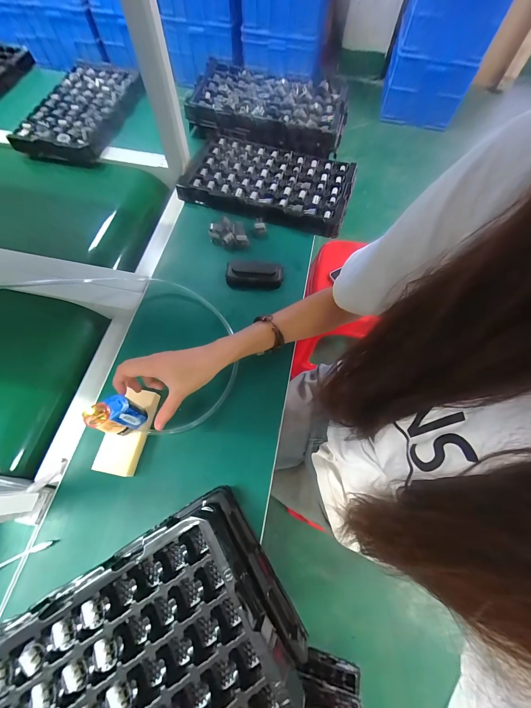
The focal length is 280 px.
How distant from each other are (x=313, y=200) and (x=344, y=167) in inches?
4.95

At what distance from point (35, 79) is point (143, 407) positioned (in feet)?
3.456

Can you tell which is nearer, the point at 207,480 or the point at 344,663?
the point at 207,480

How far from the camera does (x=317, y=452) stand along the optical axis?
51.0 centimetres

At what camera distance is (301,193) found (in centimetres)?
61.0

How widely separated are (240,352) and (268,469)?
7.18 inches

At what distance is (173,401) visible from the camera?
0.373m

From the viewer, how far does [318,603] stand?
911mm

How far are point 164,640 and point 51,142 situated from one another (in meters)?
0.958

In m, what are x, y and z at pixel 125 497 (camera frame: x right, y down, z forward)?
(-0.200, 0.205, 0.401)

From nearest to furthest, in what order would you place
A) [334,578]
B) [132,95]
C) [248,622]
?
[248,622] → [132,95] → [334,578]

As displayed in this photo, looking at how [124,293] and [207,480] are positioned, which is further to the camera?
[124,293]

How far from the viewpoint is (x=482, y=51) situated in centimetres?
169.4

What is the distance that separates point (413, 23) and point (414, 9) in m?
0.106

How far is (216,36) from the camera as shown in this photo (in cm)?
183.8

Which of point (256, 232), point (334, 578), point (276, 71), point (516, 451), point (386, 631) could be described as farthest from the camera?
point (276, 71)

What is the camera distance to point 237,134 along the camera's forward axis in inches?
26.68

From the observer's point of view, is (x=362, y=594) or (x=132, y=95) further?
(x=362, y=594)

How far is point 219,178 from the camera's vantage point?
640mm

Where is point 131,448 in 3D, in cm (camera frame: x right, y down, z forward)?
(-19.1, 13.5, 40.2)

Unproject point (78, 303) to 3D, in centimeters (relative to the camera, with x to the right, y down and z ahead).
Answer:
(-35.8, -9.7, 53.9)

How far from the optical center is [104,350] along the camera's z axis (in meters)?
0.527

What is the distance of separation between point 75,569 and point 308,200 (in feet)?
2.413
